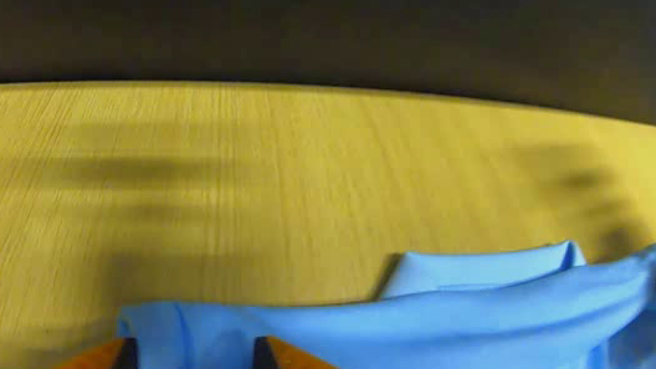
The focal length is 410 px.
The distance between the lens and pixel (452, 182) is 11.8 inches.
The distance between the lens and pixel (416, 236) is 10.2 inches.
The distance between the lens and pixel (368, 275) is 9.1 inches.
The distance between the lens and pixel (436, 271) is 9.3 inches.
